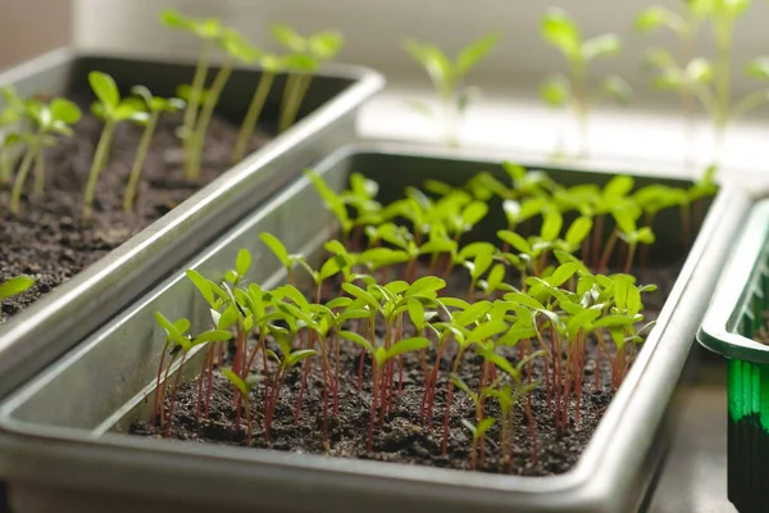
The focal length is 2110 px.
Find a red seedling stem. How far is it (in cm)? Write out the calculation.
Pixel: (449, 403)
Edges: (442, 454), (459, 348)
Size in pixels = sqrt((459 - 442)^2 + (454 - 348)^2) = 107 px
True size ≈ 2.9 cm
Distance from the camera = focal length * true size / size in pixels = 2110 * 2.9 / 107 = 57.2 cm
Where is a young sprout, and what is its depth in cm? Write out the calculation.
Pixel: (201, 67)
Edges: (191, 177), (196, 19)
Size in pixels = sqrt((196 - 191)^2 + (177 - 19)^2) = 158 px
True size ≈ 5.8 cm
Distance from the camera = focal length * true size / size in pixels = 2110 * 5.8 / 158 = 77.5 cm
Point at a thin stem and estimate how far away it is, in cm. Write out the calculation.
Pixel: (196, 94)
Edges: (185, 157), (208, 40)
Size in pixels = sqrt((208 - 185)^2 + (157 - 40)^2) = 119 px
True size ≈ 4.5 cm
Distance from the camera = focal length * true size / size in pixels = 2110 * 4.5 / 119 = 79.8 cm
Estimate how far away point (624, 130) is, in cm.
88.4
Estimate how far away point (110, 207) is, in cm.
73.7
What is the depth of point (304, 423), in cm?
58.7
